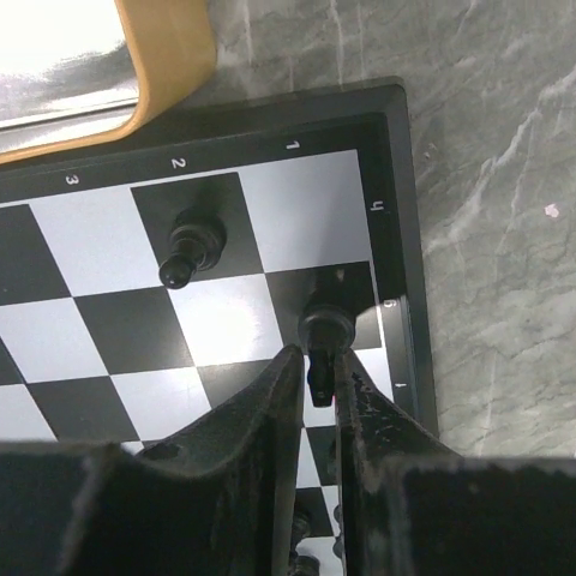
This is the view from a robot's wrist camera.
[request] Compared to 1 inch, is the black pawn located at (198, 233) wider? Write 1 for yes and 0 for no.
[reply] 0
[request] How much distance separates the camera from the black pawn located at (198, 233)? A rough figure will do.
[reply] 6 inches
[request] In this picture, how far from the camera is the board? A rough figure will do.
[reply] 7 inches
